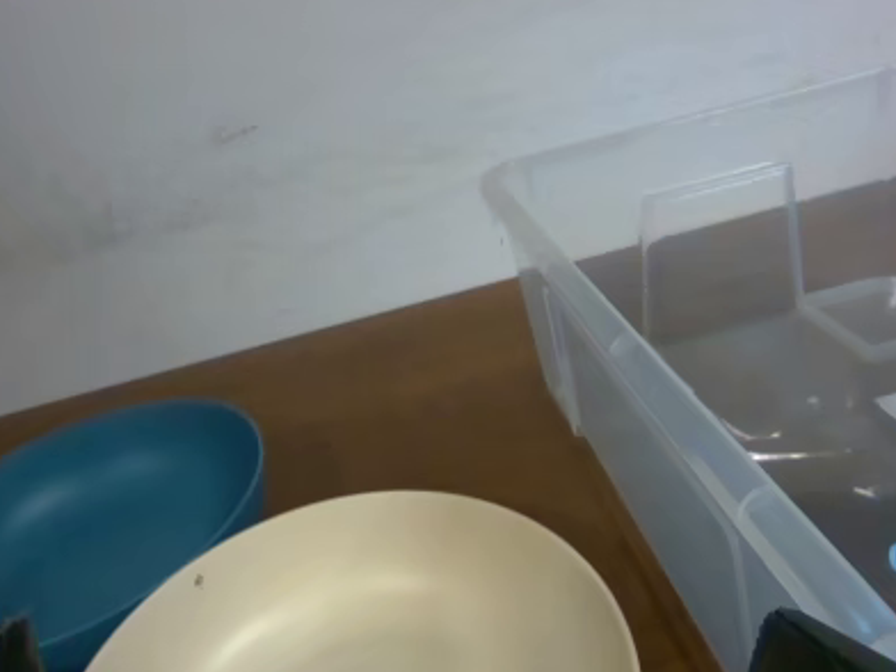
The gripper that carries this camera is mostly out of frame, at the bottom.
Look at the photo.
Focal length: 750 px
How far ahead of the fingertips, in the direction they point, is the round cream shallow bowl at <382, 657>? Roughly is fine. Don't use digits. sixteen centimetres
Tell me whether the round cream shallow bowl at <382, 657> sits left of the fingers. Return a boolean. true
